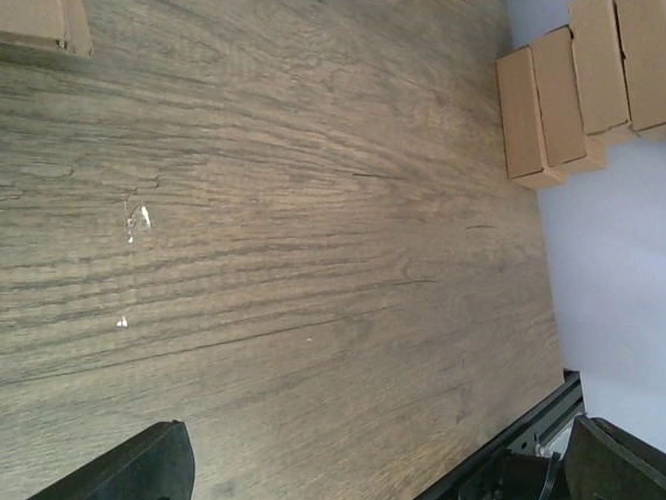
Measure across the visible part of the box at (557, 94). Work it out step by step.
Actual span ≈ 19.3 cm
Opposite edges: (541, 38), (581, 172)
Span in the image = √((581 − 541)² + (172 − 38)²) = 140 px
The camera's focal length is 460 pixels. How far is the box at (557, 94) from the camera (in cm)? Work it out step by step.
Depth = focal length × actual span / span in the image = 460 × 19.3 / 140 = 63.4 cm
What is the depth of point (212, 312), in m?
0.291
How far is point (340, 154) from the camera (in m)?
0.398
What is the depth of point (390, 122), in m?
0.458
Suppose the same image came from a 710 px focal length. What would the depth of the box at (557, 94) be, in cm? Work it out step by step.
Depth = focal length × actual span / span in the image = 710 × 19.3 / 140 = 97.9 cm
